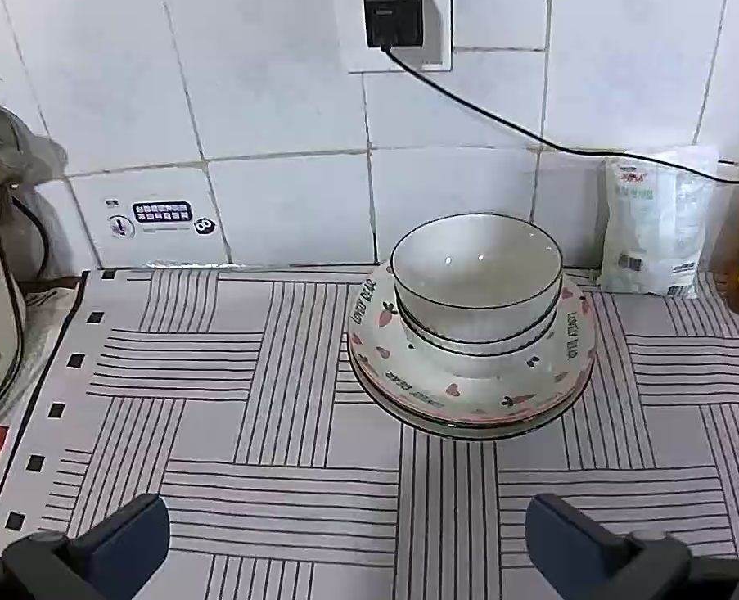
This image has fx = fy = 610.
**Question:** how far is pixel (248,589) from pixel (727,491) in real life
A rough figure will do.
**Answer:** about 367 mm

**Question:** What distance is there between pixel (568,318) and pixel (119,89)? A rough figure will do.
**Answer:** about 433 mm

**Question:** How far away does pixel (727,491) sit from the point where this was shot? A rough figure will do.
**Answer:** about 399 mm

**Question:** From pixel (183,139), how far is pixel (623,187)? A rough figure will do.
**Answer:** about 390 mm

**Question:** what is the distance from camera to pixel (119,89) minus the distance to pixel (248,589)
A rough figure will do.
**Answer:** about 113 mm

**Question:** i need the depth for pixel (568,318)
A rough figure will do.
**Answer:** about 491 mm

